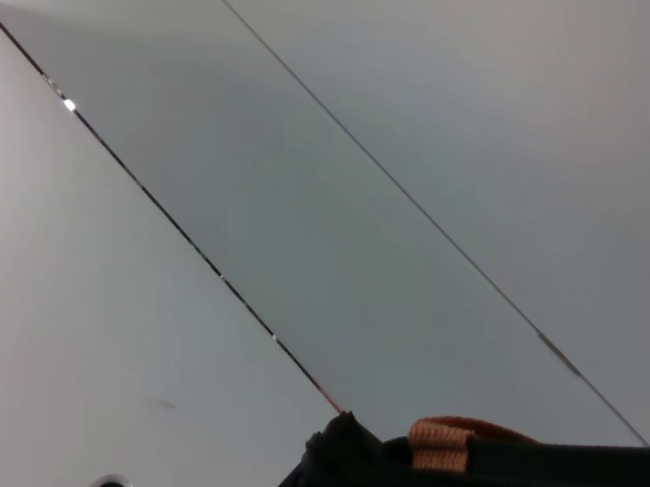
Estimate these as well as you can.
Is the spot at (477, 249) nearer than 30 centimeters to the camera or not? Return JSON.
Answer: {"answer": false}
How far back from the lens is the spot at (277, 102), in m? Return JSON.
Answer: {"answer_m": 0.649}
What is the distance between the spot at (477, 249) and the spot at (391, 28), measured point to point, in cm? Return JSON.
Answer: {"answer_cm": 19.2}
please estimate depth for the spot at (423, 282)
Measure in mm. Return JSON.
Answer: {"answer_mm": 633}
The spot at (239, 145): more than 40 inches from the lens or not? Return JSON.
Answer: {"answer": false}
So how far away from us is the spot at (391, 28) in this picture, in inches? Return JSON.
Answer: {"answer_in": 19.9}
